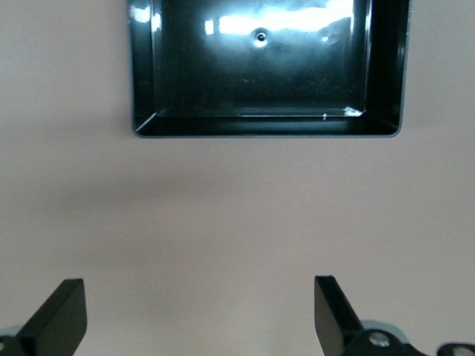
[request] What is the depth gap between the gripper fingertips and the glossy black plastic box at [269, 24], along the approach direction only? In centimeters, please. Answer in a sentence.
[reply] The remaining forward travel before the fingers are even with the glossy black plastic box at [269, 24] is 38.6 centimeters.
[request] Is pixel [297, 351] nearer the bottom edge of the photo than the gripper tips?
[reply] Yes.
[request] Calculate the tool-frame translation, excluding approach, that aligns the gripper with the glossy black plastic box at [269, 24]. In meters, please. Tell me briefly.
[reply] You'd move 0.073 meters to the right and 0.176 meters up.
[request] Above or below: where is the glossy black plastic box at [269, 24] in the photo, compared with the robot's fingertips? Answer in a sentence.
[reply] In the photo, the glossy black plastic box at [269, 24] is above the robot's fingertips.
